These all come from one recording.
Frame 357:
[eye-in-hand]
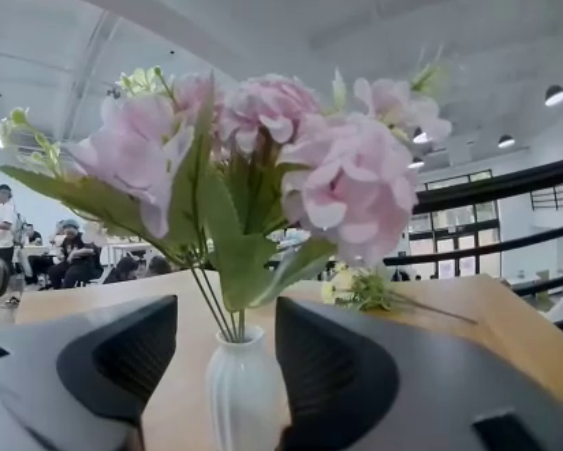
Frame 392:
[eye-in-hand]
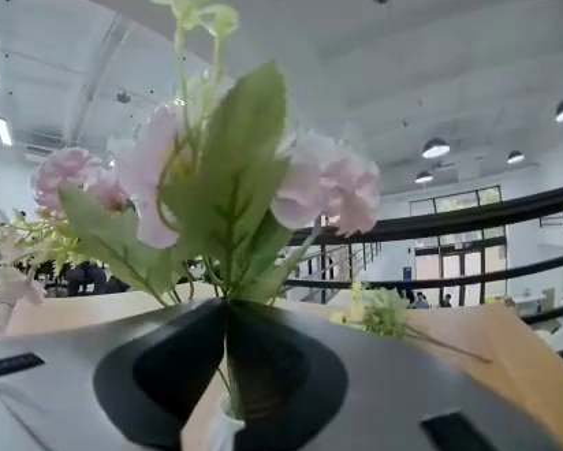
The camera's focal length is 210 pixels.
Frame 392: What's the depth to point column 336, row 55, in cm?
253.1 cm, roughly.

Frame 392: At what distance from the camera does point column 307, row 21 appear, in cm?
Roughly 188.3 cm from the viewpoint.

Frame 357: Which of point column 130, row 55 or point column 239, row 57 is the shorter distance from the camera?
The closer one is point column 239, row 57.

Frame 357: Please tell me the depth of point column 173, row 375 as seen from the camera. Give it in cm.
It's about 24.7 cm away.

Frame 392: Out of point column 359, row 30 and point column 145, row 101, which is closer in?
Should be point column 359, row 30.

